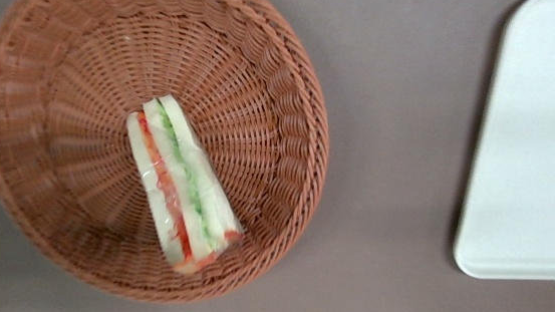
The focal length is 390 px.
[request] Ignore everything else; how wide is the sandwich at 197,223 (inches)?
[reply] 2.2
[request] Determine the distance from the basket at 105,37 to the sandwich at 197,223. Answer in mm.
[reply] 181
